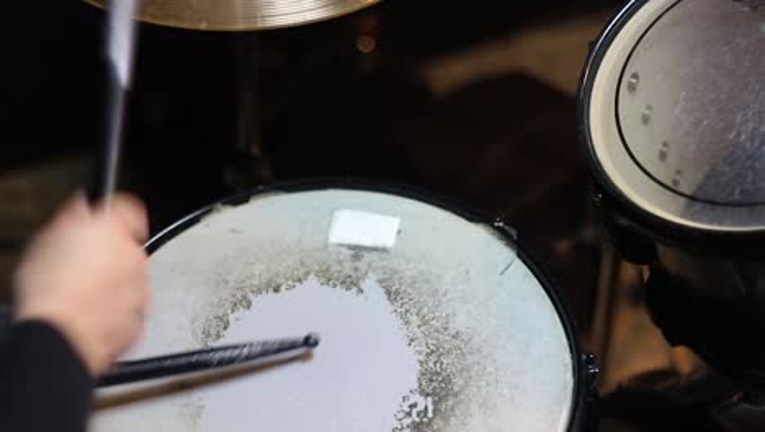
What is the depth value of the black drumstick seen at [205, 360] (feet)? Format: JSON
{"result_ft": 4.0}
